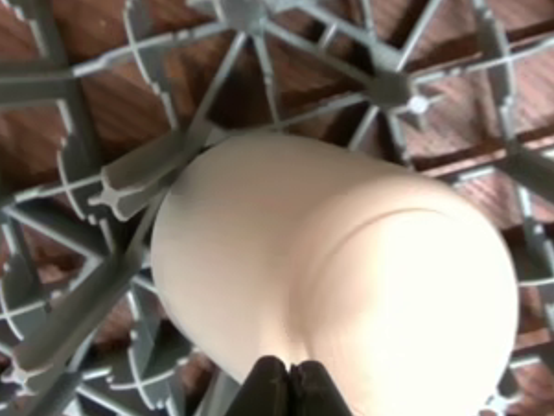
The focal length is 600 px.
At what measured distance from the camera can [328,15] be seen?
202 millimetres

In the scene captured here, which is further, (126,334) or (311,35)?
(126,334)

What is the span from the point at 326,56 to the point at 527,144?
0.274 ft

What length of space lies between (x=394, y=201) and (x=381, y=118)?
11.0 cm

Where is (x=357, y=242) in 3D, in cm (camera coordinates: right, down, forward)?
(1.5, 0.6, 10.8)

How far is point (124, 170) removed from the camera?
0.498ft

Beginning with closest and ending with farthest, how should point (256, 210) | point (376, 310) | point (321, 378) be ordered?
point (321, 378) < point (376, 310) < point (256, 210)

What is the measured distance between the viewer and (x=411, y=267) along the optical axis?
108mm

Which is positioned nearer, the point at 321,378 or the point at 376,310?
the point at 321,378

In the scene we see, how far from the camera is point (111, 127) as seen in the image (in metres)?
0.230

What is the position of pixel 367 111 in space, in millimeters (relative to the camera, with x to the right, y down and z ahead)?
(32, -35, 213)

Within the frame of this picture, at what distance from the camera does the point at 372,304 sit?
0.353 ft

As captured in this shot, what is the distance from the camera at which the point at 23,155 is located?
0.772ft

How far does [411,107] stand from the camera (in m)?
0.193

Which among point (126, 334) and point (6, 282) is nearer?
point (6, 282)

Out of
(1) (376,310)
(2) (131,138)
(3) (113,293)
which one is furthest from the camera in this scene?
(2) (131,138)

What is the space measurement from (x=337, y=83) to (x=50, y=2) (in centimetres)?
11.0

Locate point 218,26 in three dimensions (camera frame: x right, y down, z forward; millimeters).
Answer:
(-21, -64, 207)

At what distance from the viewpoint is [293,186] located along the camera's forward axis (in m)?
0.127

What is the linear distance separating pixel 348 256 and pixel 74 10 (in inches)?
6.46

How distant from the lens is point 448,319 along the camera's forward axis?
0.108 metres

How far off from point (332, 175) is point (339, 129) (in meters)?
0.099

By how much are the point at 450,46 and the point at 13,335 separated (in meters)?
0.203
